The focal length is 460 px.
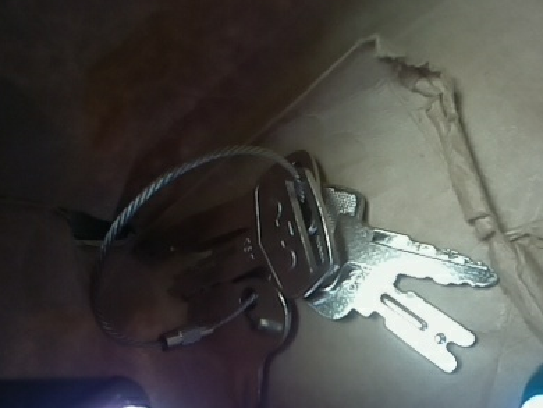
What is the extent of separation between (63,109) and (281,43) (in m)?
0.06

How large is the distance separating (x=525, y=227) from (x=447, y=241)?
16mm

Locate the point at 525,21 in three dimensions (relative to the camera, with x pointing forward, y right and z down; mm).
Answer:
(98, 56, -41)

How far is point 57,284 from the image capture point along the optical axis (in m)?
0.11

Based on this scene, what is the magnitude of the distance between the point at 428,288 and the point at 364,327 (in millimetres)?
17

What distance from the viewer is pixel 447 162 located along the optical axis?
10.0cm

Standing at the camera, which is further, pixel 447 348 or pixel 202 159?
pixel 202 159

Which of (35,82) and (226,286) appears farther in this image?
(226,286)

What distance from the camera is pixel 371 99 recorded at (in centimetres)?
11.2

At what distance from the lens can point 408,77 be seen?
0.11 m

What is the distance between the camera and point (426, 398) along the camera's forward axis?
92mm

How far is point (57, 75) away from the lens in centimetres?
10.1

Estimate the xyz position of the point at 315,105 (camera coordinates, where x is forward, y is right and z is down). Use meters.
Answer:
(0.119, 0.011, -0.025)

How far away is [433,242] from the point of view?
0.322 feet

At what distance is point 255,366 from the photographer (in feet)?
0.38

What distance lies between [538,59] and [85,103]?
10.0cm

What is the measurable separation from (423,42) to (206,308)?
0.290 ft

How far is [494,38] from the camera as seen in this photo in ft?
0.33

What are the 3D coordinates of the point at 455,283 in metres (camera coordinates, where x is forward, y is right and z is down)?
(0.094, 0.039, 0.017)
